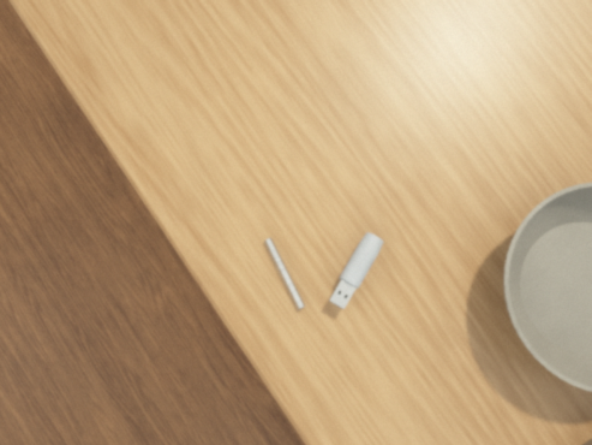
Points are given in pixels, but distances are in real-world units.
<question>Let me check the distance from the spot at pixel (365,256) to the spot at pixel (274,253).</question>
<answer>4 cm.</answer>
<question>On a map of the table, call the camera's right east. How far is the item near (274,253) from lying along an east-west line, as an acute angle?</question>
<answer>63 deg.</answer>
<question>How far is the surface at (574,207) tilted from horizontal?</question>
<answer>49 deg.</answer>
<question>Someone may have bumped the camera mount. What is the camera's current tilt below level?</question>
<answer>81 deg.</answer>
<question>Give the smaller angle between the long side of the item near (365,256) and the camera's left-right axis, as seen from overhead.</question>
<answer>59 deg.</answer>
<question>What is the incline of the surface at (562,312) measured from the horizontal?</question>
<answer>0 deg.</answer>
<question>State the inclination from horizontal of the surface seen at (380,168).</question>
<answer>0 deg.</answer>
